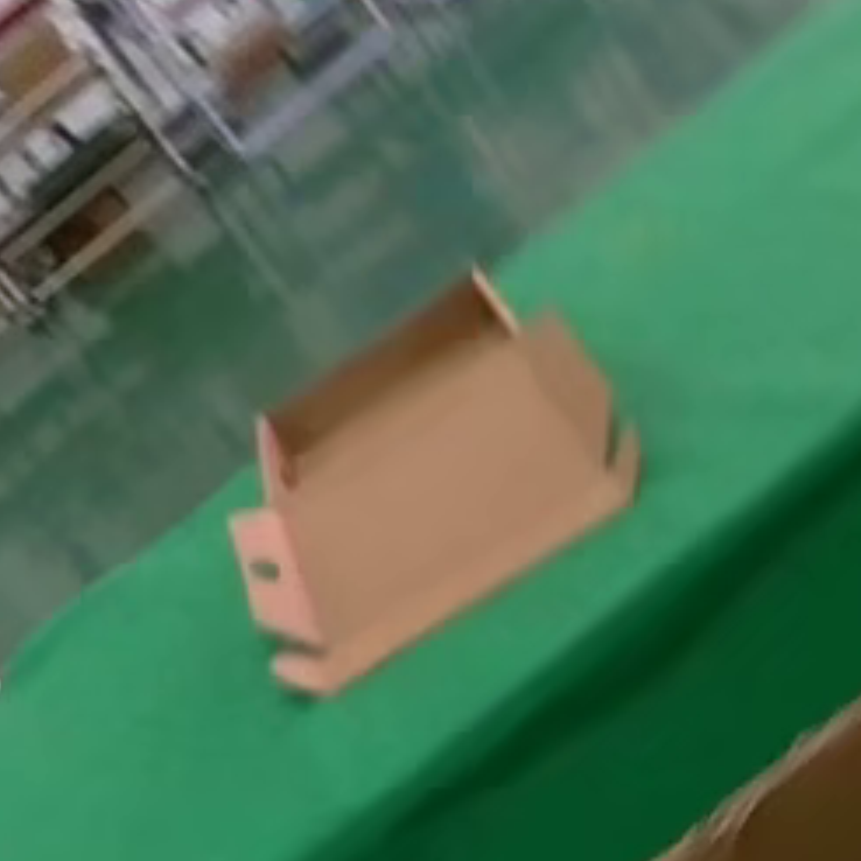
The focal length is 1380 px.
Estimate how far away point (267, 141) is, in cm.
723.9
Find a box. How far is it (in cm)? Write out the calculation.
Pixel: (453, 453)
Edge pixels: (245, 585), (591, 365)
Span in the image = √((591 − 245)² + (585 − 365)²) = 410 px
Actual span ≈ 29.5 cm
Depth = focal length × actual span / span in the image = 1380 × 29.5 / 410 = 99.3 cm
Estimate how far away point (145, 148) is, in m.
6.914
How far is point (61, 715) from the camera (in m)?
1.182
